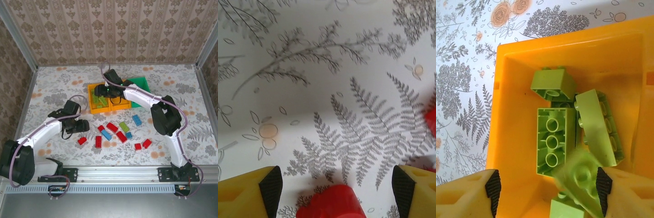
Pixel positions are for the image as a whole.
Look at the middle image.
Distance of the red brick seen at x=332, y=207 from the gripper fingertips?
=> 5.0 centimeters.
